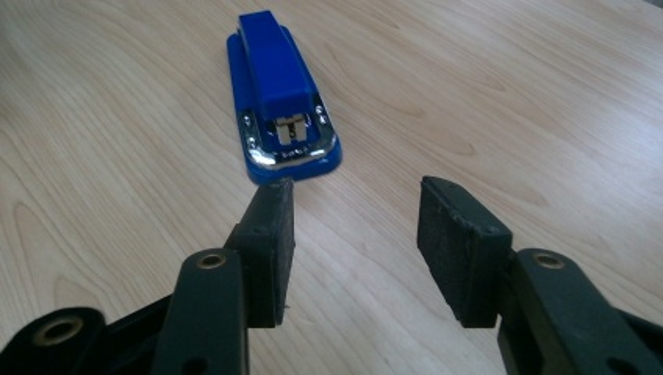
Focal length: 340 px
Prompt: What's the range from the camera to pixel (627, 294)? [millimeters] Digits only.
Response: 167

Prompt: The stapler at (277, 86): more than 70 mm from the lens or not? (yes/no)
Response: Yes

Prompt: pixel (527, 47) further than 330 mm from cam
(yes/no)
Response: No

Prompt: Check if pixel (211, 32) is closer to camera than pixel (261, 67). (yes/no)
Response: No

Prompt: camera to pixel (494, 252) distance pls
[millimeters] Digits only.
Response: 74

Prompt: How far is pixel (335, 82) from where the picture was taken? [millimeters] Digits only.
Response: 244

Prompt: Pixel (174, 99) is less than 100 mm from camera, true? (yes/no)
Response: No

